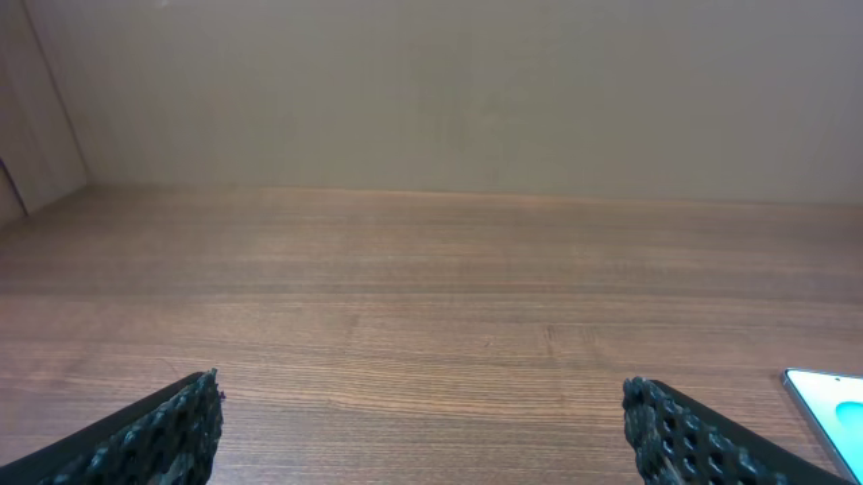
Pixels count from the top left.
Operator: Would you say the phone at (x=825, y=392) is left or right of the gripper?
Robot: Right, as far as I can tell.
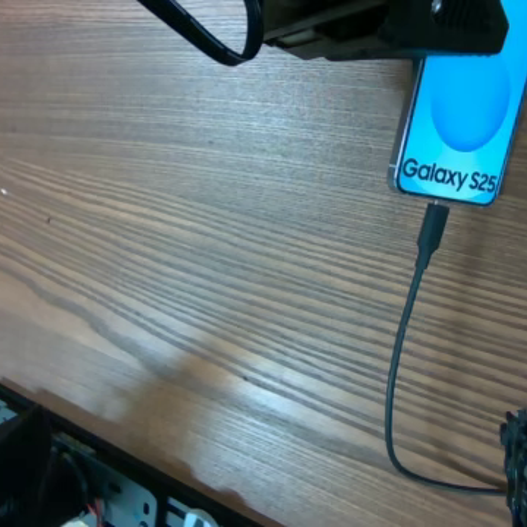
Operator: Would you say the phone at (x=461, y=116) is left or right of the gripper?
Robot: Right, as far as I can tell.
